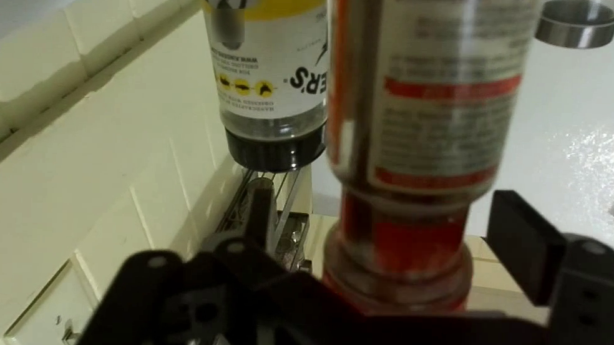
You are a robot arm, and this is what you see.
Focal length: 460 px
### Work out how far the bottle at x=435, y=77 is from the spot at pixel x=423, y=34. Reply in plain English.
Straight line: 0.9 cm.

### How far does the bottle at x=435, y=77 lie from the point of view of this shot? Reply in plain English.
8.3 cm, roughly.

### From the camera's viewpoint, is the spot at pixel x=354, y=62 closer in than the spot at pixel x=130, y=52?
Yes

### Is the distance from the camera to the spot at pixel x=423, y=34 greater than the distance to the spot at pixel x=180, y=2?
No

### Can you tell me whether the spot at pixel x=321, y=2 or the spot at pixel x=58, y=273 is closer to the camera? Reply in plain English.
Looks like the spot at pixel x=321, y=2.

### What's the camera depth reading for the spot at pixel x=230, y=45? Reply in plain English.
22.3 cm or so.

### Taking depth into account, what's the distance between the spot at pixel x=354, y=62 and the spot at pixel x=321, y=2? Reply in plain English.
14.9 cm or so.

